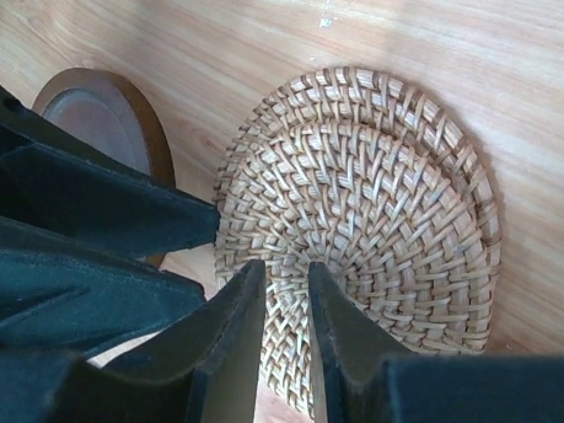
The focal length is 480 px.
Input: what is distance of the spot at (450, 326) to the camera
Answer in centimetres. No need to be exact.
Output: 13 centimetres.
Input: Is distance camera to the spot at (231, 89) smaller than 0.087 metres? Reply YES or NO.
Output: NO.
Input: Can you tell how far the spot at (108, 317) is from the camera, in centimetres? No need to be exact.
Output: 14 centimetres.
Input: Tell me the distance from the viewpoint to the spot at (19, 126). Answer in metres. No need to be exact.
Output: 0.16 metres.
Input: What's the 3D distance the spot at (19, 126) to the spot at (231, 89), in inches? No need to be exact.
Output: 3 inches.
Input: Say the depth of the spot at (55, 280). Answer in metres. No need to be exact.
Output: 0.13 metres.
